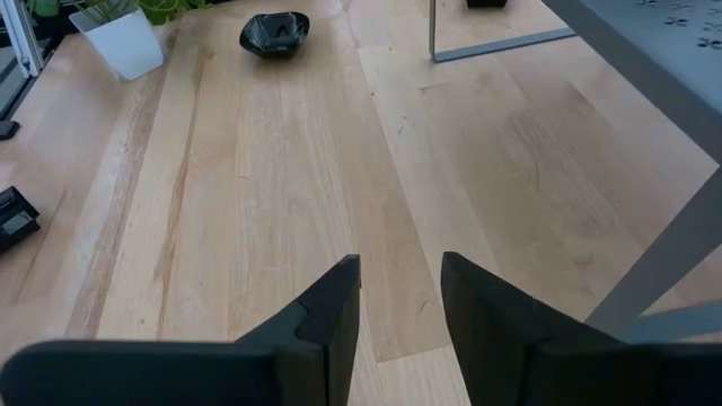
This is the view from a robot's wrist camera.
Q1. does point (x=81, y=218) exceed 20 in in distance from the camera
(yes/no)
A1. no

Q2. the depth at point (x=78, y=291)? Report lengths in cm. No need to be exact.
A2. 27

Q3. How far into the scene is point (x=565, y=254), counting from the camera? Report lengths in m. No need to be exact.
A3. 0.24

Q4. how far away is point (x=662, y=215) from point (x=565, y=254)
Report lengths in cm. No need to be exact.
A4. 8

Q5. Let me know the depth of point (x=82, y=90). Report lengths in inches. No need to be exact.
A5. 18

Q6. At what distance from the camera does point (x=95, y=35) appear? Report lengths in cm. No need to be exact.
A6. 40

